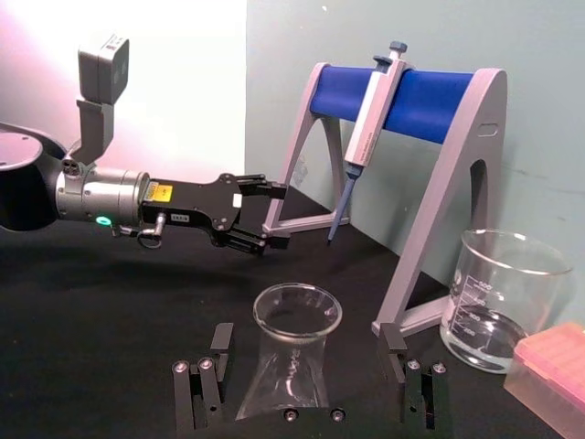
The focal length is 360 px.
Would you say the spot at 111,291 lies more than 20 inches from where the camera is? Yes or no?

no

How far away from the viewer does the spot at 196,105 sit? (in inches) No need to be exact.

approximately 39 inches

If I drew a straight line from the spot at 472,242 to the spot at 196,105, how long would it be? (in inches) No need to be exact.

approximately 33 inches

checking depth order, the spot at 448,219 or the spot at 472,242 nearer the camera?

the spot at 472,242

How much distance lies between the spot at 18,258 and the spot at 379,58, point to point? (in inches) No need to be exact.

approximately 20 inches

